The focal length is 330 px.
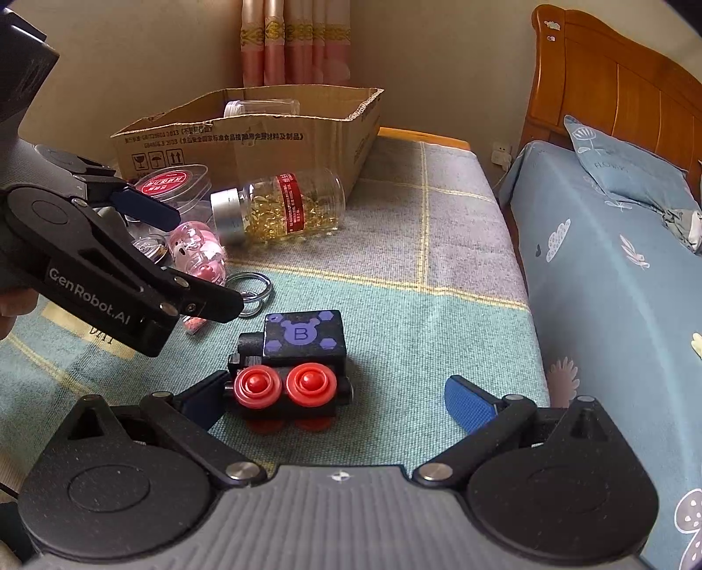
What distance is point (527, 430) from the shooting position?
0.076 metres

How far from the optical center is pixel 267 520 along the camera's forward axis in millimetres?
42

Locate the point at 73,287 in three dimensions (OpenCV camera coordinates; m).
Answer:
(-0.081, -0.004, 0.075)

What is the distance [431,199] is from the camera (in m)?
0.291

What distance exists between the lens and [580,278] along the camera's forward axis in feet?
1.806

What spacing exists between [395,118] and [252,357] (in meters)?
1.387

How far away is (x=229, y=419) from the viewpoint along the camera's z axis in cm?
13.8

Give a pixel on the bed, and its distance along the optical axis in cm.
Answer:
(615, 272), 43.0 cm

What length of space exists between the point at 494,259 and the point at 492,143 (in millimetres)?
1279

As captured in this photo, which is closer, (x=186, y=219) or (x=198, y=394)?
(x=198, y=394)

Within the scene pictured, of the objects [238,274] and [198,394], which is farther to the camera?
[238,274]

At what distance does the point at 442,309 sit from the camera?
0.191 m

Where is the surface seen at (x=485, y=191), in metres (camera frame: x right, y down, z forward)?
(0.156, -0.119, 0.315)

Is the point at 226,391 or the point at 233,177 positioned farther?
the point at 233,177

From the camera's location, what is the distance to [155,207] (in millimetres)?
193

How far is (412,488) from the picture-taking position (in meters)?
0.051

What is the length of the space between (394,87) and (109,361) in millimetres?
1390

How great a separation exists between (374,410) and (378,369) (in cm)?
2.3
